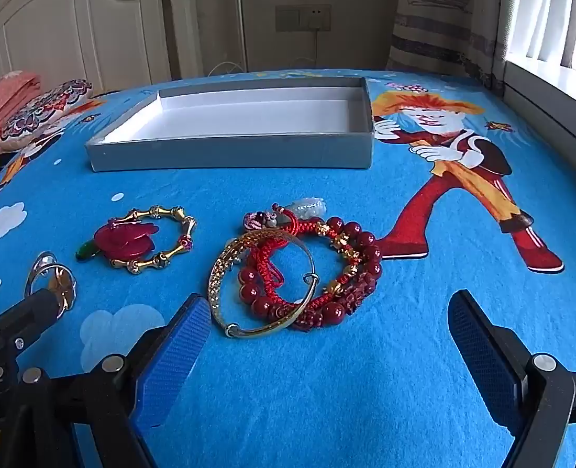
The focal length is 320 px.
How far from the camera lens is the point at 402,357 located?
0.138m

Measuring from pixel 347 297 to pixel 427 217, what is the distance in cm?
9.3

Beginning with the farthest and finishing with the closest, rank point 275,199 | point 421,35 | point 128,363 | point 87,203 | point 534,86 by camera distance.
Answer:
point 421,35
point 534,86
point 87,203
point 275,199
point 128,363

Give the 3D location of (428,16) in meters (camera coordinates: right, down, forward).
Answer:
(0.293, -0.474, 0.537)

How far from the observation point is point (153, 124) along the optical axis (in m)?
0.378

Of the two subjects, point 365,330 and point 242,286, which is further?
point 242,286

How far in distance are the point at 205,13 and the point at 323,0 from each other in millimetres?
390

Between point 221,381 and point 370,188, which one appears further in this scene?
point 370,188

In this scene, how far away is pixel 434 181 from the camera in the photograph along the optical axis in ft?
0.780

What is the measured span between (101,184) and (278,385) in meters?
0.264

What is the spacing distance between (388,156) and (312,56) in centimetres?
82.0

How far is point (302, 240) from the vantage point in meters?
0.204

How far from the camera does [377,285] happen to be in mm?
172

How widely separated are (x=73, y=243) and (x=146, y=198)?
0.077m

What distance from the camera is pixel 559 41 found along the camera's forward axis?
353mm

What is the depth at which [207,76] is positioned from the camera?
39.49 inches

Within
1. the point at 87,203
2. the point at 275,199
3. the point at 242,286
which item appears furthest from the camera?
the point at 87,203

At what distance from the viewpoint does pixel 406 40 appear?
0.606 m

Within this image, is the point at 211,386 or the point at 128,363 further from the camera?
the point at 211,386

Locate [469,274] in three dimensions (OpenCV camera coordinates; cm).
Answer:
(10.6, 2.5, 16.7)

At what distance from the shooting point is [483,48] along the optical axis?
40.0 centimetres

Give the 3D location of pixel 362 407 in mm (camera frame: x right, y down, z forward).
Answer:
(30, 76, 124)

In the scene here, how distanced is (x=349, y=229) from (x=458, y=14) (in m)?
0.647
